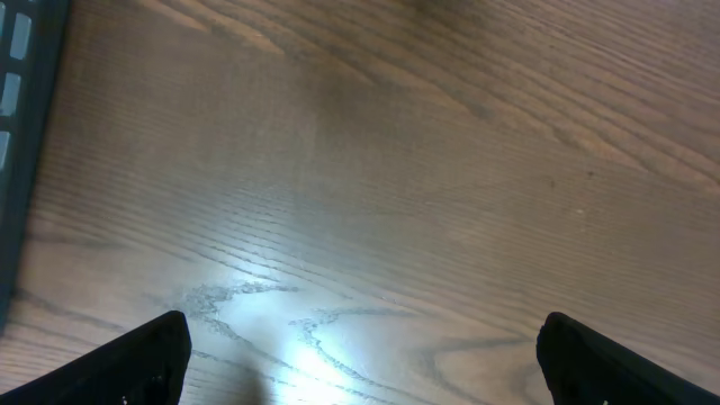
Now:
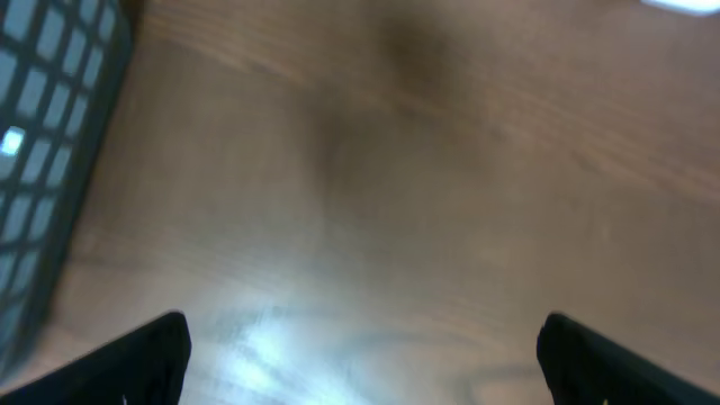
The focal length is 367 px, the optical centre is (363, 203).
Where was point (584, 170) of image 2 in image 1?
[567, 148]
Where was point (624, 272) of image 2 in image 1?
[595, 251]
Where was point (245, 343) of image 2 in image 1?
[217, 318]
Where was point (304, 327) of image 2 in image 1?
[275, 303]
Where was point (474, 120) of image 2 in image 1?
[456, 93]
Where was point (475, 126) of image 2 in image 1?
[456, 99]
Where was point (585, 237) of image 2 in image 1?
[560, 217]
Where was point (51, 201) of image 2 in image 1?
[2, 184]
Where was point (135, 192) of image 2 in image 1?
[93, 168]
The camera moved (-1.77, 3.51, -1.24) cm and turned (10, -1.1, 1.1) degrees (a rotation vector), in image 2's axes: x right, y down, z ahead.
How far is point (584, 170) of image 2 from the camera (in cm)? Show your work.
Match in image 1: (567, 148)
Lens distortion: small
Corrected for the turn = (567, 148) rotated by (-10, 1.1, -1.1) degrees = (573, 208)
Disparity in y = 208 - 170 = 38 px
Pixels from centre = 208 - 203 = 5 px
Depth = (focal length * move down - pixels from centre * move ahead) / disparity = (367 * 3.51 - 5 * (-1.24)) / 38 = (1288.17 - (-6.2)) / 38 = 1294.37 / 38 = 34.1 cm
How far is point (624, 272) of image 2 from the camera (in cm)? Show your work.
Match in image 1: (595, 251)
Lens distortion: small
Corrected for the turn = (595, 251) rotated by (-10, 1.1, -1.1) degrees = (616, 315)
Disparity in y = 315 - 272 = 43 px
Pixels from centre = 315 - 203 = 112 px
Depth = (focal length * move down - pixels from centre * move ahead) / disparity = (367 * 3.51 - 112 * (-1.24)) / 43 = (1288.17 - (-138.88)) / 43 = 1427.05 / 43 = 33.2 cm
